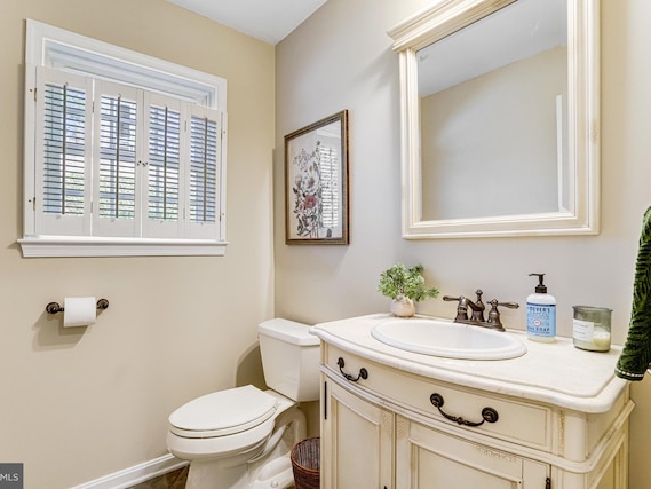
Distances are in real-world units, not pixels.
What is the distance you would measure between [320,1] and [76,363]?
7.23 ft

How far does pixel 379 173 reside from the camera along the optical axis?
1623 millimetres

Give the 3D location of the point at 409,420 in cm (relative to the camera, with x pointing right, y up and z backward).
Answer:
(22, -46, -94)

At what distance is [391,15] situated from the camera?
157cm

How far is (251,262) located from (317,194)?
0.63m

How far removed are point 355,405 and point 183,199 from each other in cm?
140

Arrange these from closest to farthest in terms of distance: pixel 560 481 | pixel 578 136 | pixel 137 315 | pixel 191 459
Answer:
pixel 560 481
pixel 578 136
pixel 191 459
pixel 137 315

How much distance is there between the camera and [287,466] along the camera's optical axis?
177 cm

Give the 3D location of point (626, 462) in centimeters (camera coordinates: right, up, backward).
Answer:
(81, -59, -99)

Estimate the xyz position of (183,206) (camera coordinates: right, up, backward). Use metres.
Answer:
(-0.78, 0.21, -1.90)

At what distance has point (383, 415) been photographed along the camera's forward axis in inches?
39.3

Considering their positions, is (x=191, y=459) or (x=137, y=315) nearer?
(x=191, y=459)

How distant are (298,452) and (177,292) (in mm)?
1015

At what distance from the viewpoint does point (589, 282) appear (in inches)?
41.5

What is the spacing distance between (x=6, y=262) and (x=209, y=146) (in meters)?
1.09

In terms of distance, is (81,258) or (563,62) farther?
(81,258)

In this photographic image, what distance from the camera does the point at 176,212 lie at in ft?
6.19

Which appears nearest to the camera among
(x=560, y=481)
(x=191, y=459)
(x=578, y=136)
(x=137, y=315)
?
(x=560, y=481)

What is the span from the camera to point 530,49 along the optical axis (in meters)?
1.17

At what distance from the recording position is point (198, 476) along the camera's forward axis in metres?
1.48

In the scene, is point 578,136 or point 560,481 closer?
point 560,481

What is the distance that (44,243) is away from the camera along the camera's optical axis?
148 cm

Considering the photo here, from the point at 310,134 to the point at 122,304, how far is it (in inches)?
52.6
